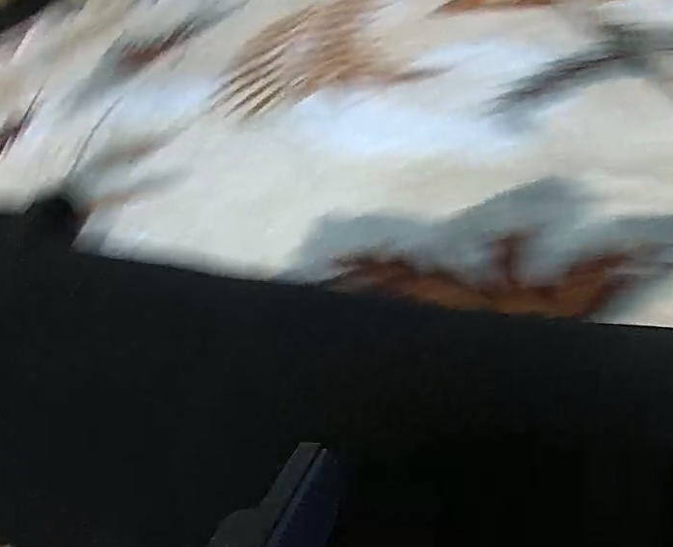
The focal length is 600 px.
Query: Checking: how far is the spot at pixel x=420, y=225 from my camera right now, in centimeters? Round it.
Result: 22 centimeters
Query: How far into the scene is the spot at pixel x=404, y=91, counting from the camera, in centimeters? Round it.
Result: 29 centimeters
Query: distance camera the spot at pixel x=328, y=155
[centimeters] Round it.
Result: 27 centimeters
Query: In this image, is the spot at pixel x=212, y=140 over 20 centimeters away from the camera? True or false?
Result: True
